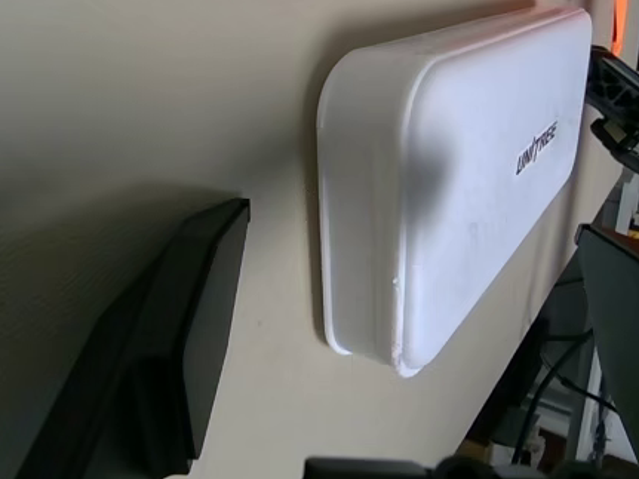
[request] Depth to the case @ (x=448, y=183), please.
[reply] 14.8 cm.
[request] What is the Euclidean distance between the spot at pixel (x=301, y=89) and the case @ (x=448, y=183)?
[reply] 4.4 cm.
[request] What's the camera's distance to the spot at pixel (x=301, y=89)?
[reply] 13.8 cm.
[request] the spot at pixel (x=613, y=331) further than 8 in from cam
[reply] No.
